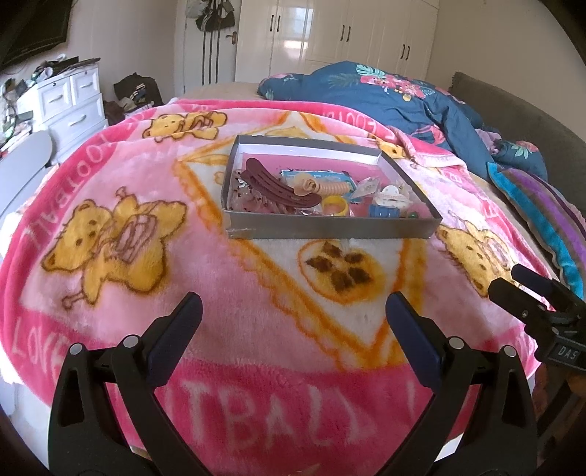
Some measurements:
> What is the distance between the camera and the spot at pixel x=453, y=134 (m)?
That's 0.575 m.
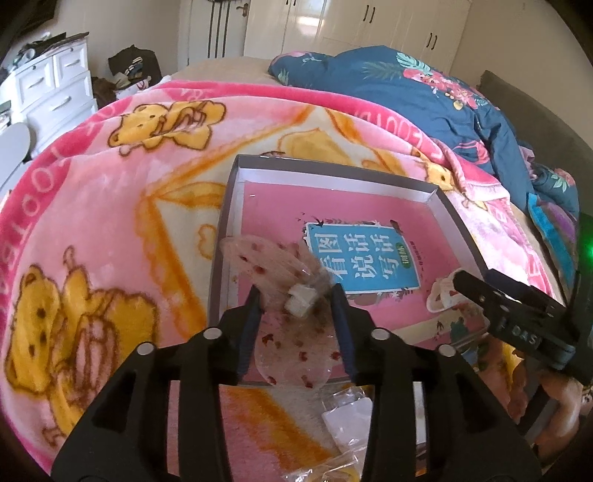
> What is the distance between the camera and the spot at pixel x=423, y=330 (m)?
That's 0.186 m.
